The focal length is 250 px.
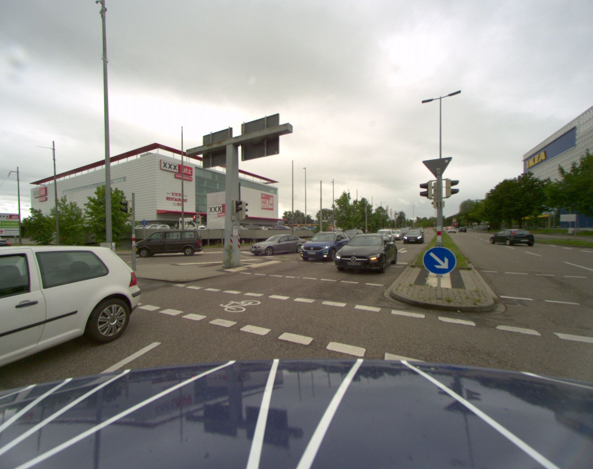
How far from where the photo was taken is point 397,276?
9.38 meters

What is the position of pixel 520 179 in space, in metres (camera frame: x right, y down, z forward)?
(55.84, -13.85, 67.36)

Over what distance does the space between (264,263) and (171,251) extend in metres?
8.15

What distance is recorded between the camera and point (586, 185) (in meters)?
40.3

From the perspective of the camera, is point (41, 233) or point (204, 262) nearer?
point (204, 262)

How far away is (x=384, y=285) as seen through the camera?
792 centimetres

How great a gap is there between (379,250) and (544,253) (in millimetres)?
14444

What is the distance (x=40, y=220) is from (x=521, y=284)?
60232 mm

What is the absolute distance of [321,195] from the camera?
42.6 metres

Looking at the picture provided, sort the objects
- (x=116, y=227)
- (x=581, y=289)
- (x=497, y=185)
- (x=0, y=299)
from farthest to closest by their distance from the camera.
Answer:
1. (x=497, y=185)
2. (x=116, y=227)
3. (x=581, y=289)
4. (x=0, y=299)

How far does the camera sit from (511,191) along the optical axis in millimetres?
73350

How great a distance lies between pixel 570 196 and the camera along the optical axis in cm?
4834

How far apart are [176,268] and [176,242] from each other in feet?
20.6

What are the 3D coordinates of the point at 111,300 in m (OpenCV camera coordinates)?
(-2.73, 0.97, 3.43)

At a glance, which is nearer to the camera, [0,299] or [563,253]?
[0,299]

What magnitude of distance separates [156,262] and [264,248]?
668 centimetres

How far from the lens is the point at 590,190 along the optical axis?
38.9 m

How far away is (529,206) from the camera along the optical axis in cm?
7887

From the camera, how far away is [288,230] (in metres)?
42.2

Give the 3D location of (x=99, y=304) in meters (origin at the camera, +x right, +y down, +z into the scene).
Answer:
(-2.76, 0.97, 3.26)

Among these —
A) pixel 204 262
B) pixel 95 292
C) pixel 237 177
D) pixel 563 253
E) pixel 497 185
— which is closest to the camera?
pixel 95 292

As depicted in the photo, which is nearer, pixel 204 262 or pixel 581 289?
pixel 581 289

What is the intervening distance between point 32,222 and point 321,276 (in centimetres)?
5522
